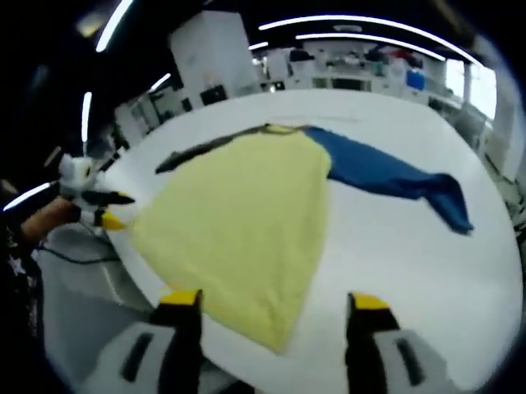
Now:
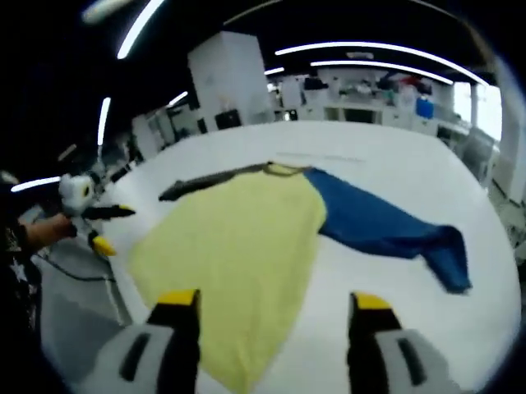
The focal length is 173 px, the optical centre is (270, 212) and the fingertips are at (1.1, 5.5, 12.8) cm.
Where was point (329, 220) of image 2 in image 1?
[336, 166]
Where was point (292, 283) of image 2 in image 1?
[310, 223]
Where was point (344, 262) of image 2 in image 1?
[356, 201]
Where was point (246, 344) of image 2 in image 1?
[275, 289]
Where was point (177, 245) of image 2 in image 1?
[183, 208]
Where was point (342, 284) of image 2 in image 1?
[357, 221]
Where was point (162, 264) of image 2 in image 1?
[169, 229]
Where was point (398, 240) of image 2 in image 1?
[402, 183]
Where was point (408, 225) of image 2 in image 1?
[409, 171]
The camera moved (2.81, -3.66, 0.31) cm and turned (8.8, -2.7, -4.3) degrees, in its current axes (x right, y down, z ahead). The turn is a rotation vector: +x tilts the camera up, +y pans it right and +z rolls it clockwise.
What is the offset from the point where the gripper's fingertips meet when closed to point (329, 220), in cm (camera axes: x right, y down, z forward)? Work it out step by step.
In image 1: (336, 166)
Lens distortion: too large to triangulate
Depth: about 25.6 cm
Right of the camera: about 9.2 cm
Down from the camera: about 1.2 cm
Offset = (right, down, depth) - fingertips = (9.2, 1.2, 25.6) - (1.1, 5.5, 12.8) = (8.1, -4.3, 12.8) cm
Between the fingers? no
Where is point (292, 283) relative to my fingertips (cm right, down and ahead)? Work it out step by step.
In image 1: (310, 223)
Lens distortion: too large to triangulate
Depth: about 18.6 cm
Right of the camera: about 2.5 cm
Down from the camera: about 8.2 cm
Offset = (right, down, depth) - fingertips = (2.5, 8.2, 18.6) - (1.1, 5.5, 12.8) = (1.4, 2.7, 5.8) cm
Between the fingers? no
